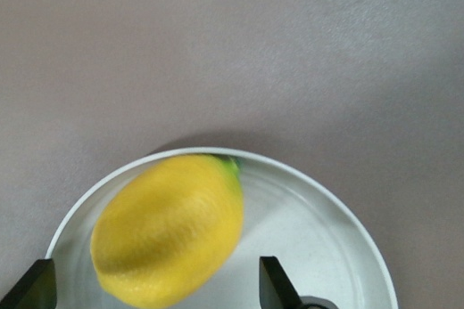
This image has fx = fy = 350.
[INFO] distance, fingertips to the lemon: 3 centimeters
